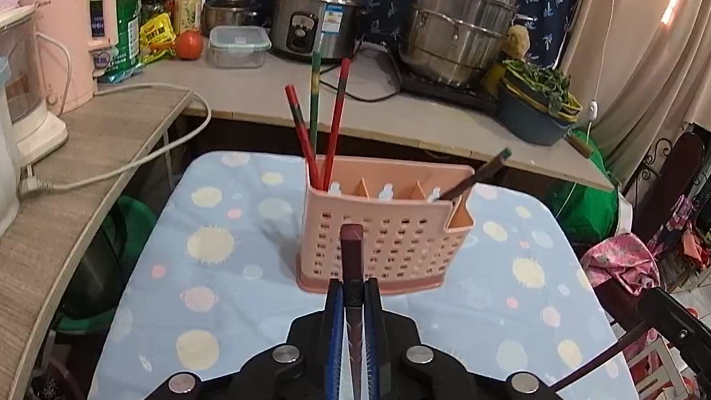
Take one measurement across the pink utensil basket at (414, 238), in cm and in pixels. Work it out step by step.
Actual size ≈ 15.3 cm
Edge pixels: (382, 293), (391, 160)
Size in pixels = √((391 − 382)² + (293 − 160)²) = 133 px
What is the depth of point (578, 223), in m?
0.904
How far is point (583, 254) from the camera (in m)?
0.912
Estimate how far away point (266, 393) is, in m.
0.062
